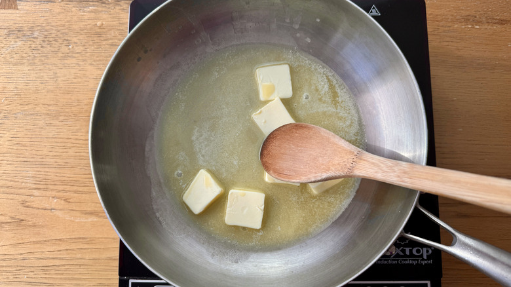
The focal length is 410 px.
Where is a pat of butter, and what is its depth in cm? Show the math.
Position in the image: (202, 192)
Opposite edges: (190, 210), (211, 176)
Span in the image = sqrt((211 - 190)^2 + (210 - 176)^2) = 40 px
True span ≈ 3.3 cm
Distance from the camera = focal length * true span / span in the image = 410 * 3.3 / 40 = 33.8 cm
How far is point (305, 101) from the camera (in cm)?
36.7
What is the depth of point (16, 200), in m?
0.345
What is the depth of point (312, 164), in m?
0.314
